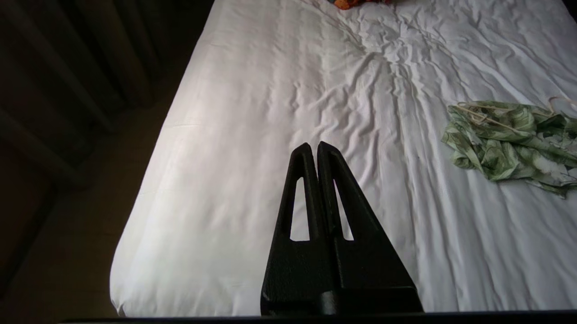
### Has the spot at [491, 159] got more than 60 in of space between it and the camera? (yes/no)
no

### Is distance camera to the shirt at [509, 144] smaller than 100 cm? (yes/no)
yes

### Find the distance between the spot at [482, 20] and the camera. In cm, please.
Roughly 90 cm from the viewpoint.

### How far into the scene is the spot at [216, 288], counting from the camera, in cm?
46 cm from the camera.

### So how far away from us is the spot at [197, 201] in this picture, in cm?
Depth: 54 cm.

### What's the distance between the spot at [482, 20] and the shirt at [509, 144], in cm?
It's about 53 cm.

